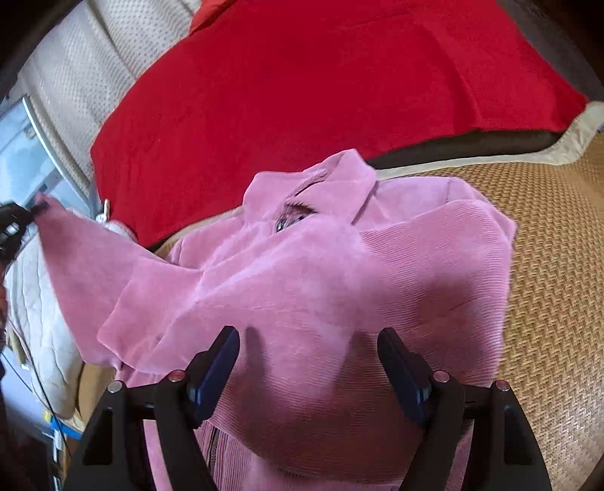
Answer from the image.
How far off is the spot at pixel <353, 449> from the red blanket at <302, 87> in centimeters? Roughly 46.3 centimetres.
What is the distance between the camera and the pink corduroy jacket at <321, 287> in centimeters? The pink corduroy jacket at <321, 287> sits about 13.9 centimetres away.
closer one? the spot at pixel <439, 172> / the spot at pixel <320, 313> The spot at pixel <320, 313> is nearer the lens.
Looking at this photo, what's the depth of the red blanket at <302, 87> in centimeters? Approximately 31.5 centimetres.
